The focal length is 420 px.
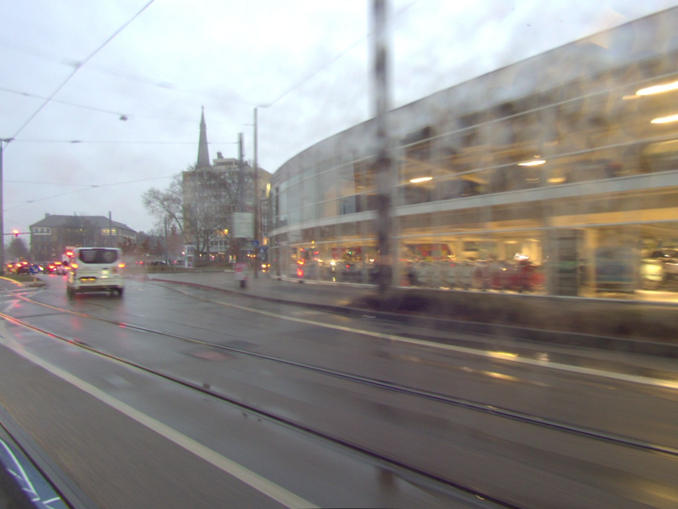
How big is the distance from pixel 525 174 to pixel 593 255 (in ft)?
10.1

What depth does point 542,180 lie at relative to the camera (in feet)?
42.8

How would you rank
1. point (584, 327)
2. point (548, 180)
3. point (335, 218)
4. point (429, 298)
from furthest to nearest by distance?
point (335, 218) > point (548, 180) > point (429, 298) > point (584, 327)

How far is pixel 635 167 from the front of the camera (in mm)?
10467

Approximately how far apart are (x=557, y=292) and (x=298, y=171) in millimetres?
15875

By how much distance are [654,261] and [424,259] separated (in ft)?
25.1

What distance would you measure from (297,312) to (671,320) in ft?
25.4

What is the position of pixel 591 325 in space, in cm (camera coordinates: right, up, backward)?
(433, -119, -712)

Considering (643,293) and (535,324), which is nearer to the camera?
(535,324)

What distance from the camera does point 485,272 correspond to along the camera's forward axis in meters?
14.4

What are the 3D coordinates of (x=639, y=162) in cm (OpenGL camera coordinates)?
(763, 226, -1050)

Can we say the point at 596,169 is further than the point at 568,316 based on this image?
Yes

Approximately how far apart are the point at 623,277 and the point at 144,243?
66600mm

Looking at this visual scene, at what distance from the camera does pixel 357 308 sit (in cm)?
1121

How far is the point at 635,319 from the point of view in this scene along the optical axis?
22.1 ft

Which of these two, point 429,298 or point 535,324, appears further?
point 429,298

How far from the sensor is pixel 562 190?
11.7 meters

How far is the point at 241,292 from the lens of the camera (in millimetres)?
18185

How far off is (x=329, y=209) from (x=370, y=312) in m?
14.6

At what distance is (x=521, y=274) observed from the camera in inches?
561

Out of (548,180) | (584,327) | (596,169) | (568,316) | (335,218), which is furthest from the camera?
(335,218)

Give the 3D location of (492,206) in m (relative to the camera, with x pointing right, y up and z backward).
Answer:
(5.13, 1.56, -13.95)

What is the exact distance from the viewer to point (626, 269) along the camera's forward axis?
38.0ft
